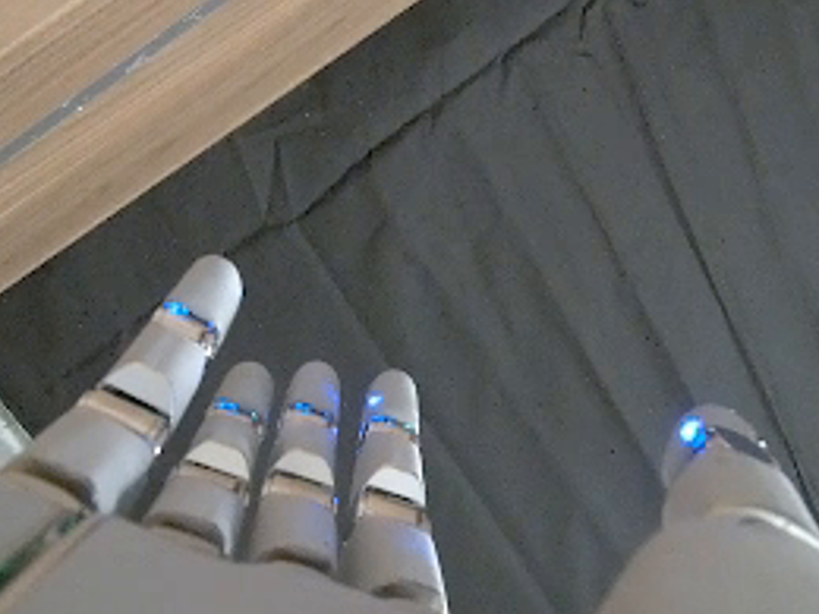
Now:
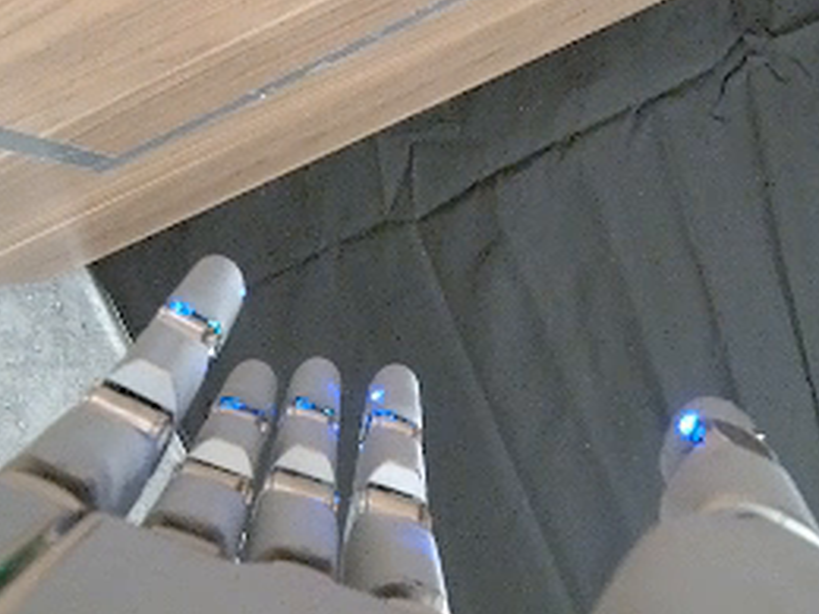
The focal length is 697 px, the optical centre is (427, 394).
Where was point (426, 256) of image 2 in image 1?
[314, 254]
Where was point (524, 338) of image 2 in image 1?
[432, 318]
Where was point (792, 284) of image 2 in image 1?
[685, 209]
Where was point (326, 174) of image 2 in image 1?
[188, 189]
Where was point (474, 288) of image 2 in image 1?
[370, 277]
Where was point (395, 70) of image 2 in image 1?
[231, 56]
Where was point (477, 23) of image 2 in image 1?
out of view
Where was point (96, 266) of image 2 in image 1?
out of view
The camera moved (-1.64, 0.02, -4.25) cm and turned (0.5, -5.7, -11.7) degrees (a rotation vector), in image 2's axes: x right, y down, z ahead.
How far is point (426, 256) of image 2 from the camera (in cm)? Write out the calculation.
In image 1: (314, 254)
Lens distortion: small, but non-square pixels can throw off triangulation
Estimated depth ≈ 82.8 cm
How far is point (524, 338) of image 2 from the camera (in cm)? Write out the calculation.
In image 1: (432, 318)
Lens distortion: small
Corrected for the turn = (432, 318) rotated by (-0.5, 5.7, 11.7) degrees = (516, 333)
Parallax in x = 516 - 524 = -8 px, too small to triangulate
Estimated depth ≈ 85.6 cm
